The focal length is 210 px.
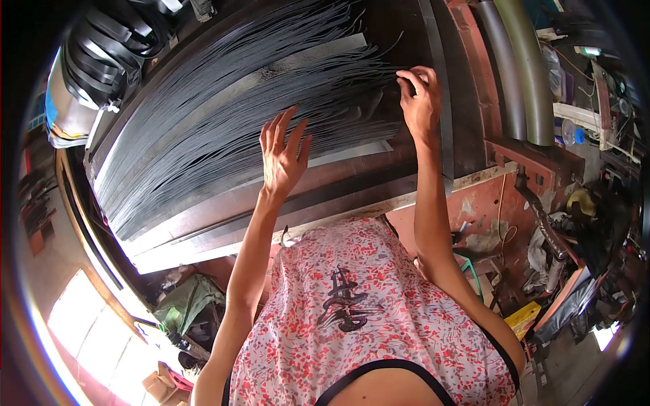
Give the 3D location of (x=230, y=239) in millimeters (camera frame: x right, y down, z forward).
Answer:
(-333, 113, 587)

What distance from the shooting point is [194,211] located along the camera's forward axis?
0.532m

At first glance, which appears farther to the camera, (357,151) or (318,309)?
(357,151)

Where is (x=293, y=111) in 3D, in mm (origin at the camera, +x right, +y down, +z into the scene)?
(-78, -168, 347)

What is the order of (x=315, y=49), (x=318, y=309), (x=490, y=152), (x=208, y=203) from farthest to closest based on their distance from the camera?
(x=208, y=203) > (x=490, y=152) > (x=315, y=49) > (x=318, y=309)

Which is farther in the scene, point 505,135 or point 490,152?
point 490,152

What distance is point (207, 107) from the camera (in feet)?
1.186

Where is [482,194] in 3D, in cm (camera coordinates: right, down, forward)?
(113.3, -7.6, 132.6)

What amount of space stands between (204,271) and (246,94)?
81.45 inches

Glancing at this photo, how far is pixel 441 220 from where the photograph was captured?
1.140 feet

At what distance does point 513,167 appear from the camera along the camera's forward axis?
0.423 meters

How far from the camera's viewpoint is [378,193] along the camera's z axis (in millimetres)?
484

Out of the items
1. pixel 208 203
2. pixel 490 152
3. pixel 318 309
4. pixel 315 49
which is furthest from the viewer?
pixel 208 203

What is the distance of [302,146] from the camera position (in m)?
0.374

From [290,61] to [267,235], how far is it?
340mm

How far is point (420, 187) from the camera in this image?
374mm

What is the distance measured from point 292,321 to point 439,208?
1.003 feet

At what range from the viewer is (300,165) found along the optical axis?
0.372 metres

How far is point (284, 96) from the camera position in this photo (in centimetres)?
35.9

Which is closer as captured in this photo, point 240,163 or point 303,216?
point 240,163

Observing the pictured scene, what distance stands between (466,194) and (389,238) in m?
1.313

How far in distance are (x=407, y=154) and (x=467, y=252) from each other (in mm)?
1648

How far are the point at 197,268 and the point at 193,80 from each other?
1.999 meters
